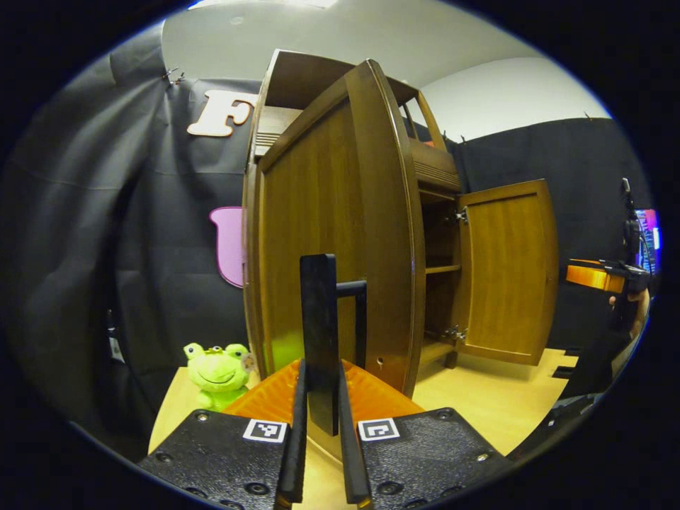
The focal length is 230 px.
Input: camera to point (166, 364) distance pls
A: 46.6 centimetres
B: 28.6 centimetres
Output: A: 46.6 centimetres
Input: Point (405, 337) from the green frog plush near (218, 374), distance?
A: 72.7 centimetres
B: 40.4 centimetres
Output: B: 40.4 centimetres
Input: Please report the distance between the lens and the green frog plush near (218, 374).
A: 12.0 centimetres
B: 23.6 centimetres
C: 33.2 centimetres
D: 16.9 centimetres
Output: C: 33.2 centimetres
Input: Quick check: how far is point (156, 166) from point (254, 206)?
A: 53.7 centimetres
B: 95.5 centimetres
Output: A: 53.7 centimetres
